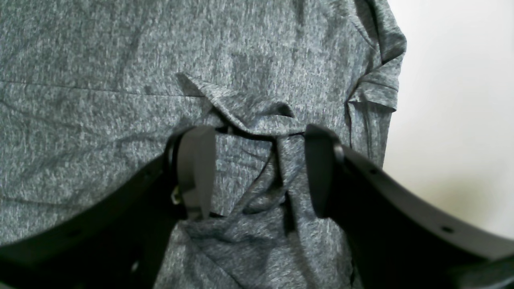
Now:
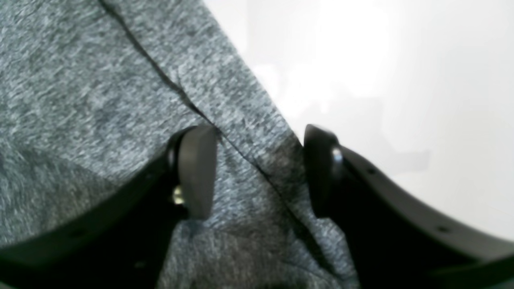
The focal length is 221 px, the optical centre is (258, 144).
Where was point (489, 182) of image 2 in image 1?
[463, 41]
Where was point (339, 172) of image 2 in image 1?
on the gripper
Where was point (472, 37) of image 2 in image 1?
out of view
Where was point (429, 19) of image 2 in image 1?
out of view
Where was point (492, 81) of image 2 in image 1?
out of view
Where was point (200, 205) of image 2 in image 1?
on the gripper
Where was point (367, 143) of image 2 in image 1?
out of view
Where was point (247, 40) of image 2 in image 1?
out of view
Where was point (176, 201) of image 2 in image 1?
on the gripper
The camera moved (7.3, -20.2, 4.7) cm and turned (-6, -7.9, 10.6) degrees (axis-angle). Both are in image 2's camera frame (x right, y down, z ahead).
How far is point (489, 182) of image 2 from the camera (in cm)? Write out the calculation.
Match in image 1: (463, 41)
Lens distortion: small
Corrected for the turn = (463, 41) rotated by (6, 7.9, -10.6) degrees = (516, -57)
Disparity in y = -57 - 182 = -239 px
Pixels from centre = -57 - 144 = -201 px
Depth = (focal length * move down - pixels from centre * move ahead) / disparity = (221 * (-20.2) - (-201) * 4.7) / (-239) = (-4464.2 - (-944.7)) / (-239) = -3519.5 / (-239) = 14.7 cm
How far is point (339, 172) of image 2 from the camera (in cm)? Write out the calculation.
Match in image 1: it moves with the camera, so can't triangulate
Depth ≈ 8.0 cm
